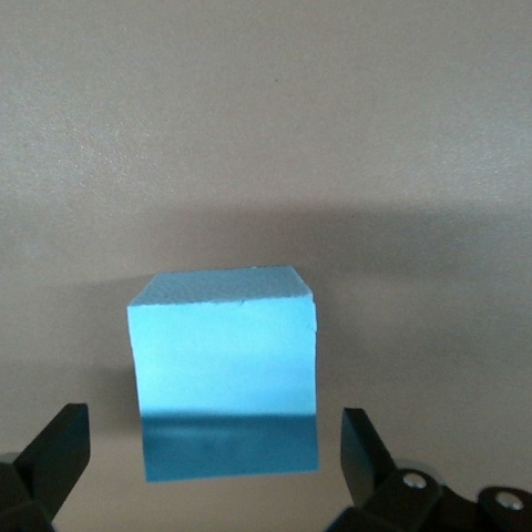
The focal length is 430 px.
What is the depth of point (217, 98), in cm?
17.9
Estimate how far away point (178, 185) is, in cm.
18.3
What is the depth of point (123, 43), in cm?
17.4
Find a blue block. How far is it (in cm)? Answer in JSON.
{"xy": [223, 371], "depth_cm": 12.9}
